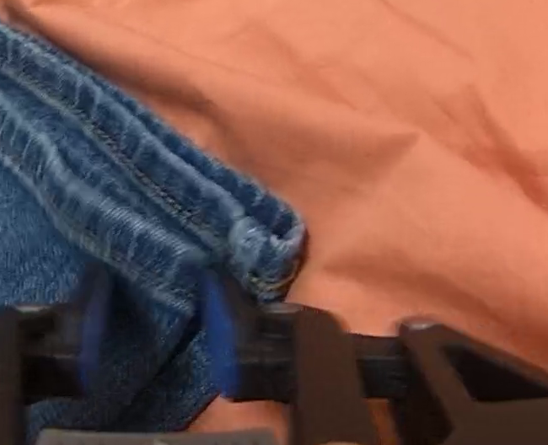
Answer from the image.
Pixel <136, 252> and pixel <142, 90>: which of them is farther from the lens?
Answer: pixel <142, 90>
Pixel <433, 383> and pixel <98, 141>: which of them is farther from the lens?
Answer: pixel <98, 141>
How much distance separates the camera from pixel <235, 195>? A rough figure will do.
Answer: 131 mm
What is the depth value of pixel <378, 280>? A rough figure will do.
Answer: 136 mm
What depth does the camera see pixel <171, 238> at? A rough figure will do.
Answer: 122 mm
